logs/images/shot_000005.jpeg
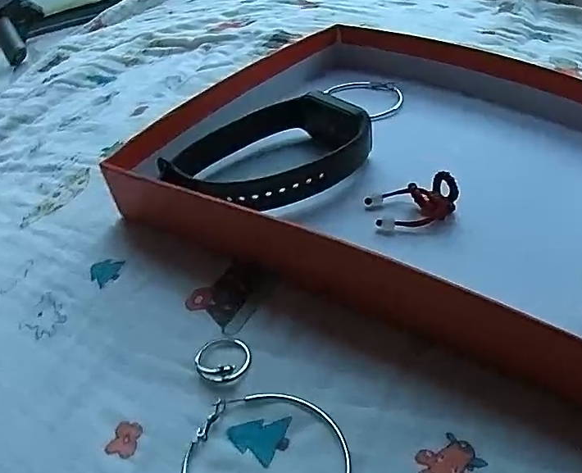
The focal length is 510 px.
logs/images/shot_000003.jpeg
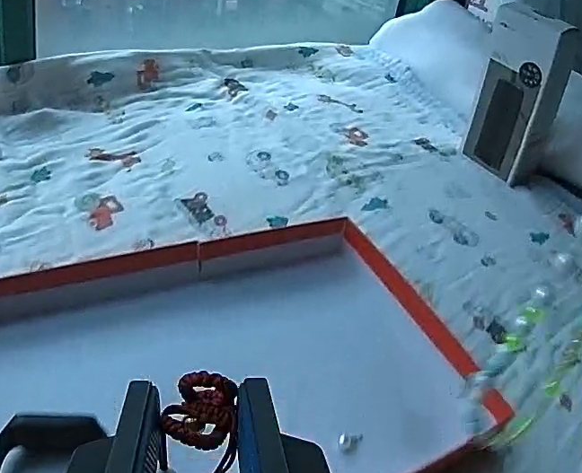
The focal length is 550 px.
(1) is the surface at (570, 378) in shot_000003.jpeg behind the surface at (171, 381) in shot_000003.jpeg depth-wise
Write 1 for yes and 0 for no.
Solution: 1
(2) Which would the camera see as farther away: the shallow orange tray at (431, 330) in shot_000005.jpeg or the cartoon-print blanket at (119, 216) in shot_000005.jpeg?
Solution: The cartoon-print blanket.
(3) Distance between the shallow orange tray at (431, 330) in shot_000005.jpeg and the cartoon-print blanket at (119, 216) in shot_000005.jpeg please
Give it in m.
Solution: 0.162m.
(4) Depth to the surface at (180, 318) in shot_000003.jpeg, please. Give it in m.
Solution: 0.334m.
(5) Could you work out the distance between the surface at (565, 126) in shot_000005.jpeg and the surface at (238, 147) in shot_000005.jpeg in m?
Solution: 0.178m.
